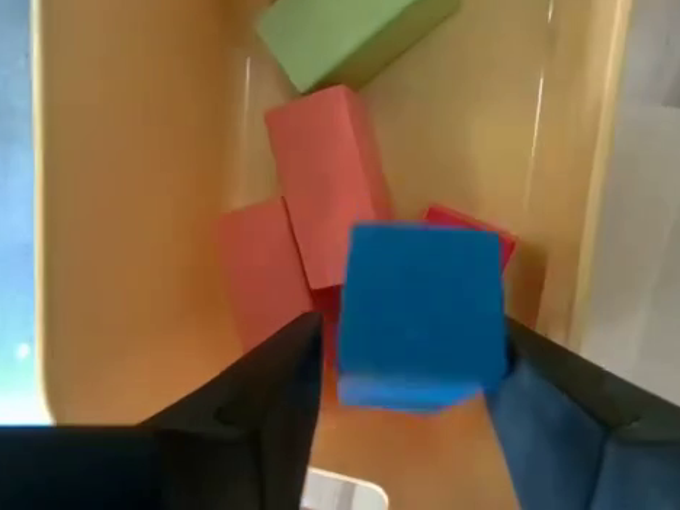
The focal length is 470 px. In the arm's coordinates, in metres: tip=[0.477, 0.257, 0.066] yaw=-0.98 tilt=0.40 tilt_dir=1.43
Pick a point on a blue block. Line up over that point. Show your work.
Blue block: pixel (422, 321)
Spot straight below the gripper: (405, 334)
Error right in the picture ≈ 0.008 m
Error up in the picture ≈ 0.009 m
Picture right, in the arm's axes = (cos(yaw), sin(yaw)) = (cos(-0.98), sin(-0.98)) = (0.557, -0.830)
Picture up, in the arm's axes = (-sin(yaw), cos(yaw)) = (0.830, 0.557)
Move = error right * picture right + error up * picture up = 0.008 * (0.557, -0.830) + 0.009 * (0.830, 0.557) = (0.012, -0.002) m
Target = tip + move = (0.477, 0.257) + (0.012, -0.002) = (0.489, 0.255) m
Distance to move = sqrt(0.012^2 + (-0.002)^2) = 0.012 m
Lined up before the move (within 0.02 m)? 0.012 < 0.02, so yes
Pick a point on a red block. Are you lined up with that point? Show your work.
Red block: pixel (266, 284)
Spot straight below the gripper: (405, 334)
Error right in the picture ≈ -0.054 m
Error up in the picture ≈ 0.004 m
Picture right, in the arm's axes = (cos(yaw), sin(yaw)) = (cos(-0.98), sin(-0.98)) = (0.557, -0.830)
Picture up, in the arm's axes = (-sin(yaw), cos(yaw)) = (0.830, 0.557)
Move = error right * picture right + error up * picture up = -0.054 * (0.557, -0.830) + 0.004 * (0.830, 0.557) = (-0.027, 0.047) m
Target = tip + move = (0.477, 0.257) + (-0.027, 0.047) = (0.450, 0.304) m
Distance to move = sqrt((-0.027)^2 + 0.047^2) = 0.054 m
Lined up (within 0.02 m)? 0.054 >= 0.02, so no
